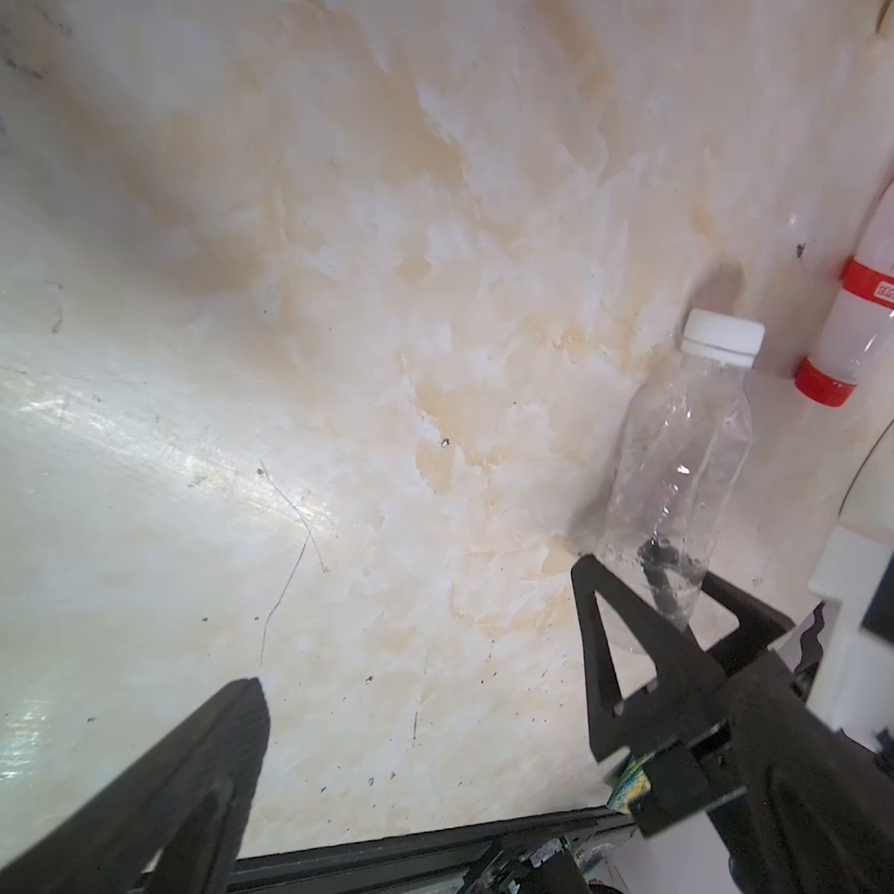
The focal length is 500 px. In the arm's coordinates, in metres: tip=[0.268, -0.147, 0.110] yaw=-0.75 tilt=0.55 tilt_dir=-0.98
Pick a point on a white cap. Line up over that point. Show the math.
White cap: at (719, 337)
Where the gripper would land: (331, 432)
Offset right in the picture ≈ 0.165 m
Offset up in the picture ≈ 0.005 m
Picture right, in the arm's axes = (cos(yaw), sin(yaw)) = (cos(-0.75), sin(-0.75)) = (0.732, -0.682)
Picture up, in the arm's axes = (-sin(yaw), cos(yaw)) = (0.682, 0.732)
Move = offset right × picture right + offset up × picture up = 0.165 × (0.732, -0.682) + 0.005 × (0.682, 0.732) = (0.124, -0.109) m
Target = tip + move = (0.268, -0.147) + (0.124, -0.109) = (0.392, -0.256) m
Distance to move = √(0.124² + (-0.109)²) = 0.165 m
Lined up before the move (within 0.02 m)? 0.165 ≥ 0.02, so no
